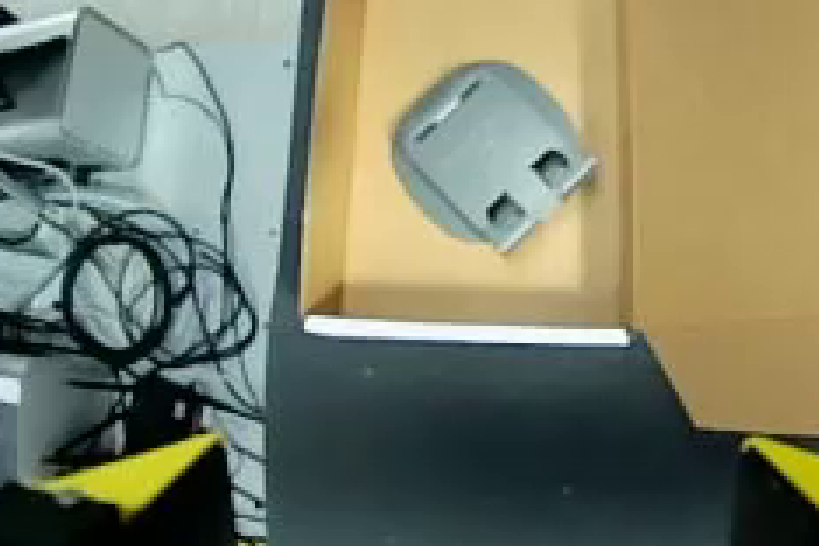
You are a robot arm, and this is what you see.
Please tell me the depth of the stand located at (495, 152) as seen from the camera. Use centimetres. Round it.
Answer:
34cm, roughly.
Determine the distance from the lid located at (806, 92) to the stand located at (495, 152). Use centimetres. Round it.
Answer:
I'd say 15cm.
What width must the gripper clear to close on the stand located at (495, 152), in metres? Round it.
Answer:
Around 0.08m, I'd say.
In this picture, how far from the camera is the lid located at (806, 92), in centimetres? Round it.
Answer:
Roughly 23cm.
